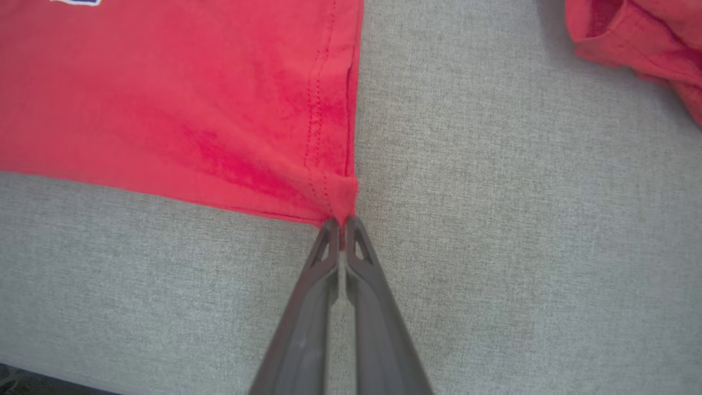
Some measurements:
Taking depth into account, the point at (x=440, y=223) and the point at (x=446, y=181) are 2 cm apart.
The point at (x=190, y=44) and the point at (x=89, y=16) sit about 6 cm from each other.
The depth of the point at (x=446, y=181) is 13 cm.
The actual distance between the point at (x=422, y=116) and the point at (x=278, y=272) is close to 10 cm.
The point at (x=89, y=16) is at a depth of 13 cm.
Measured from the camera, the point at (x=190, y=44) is 13 cm away.
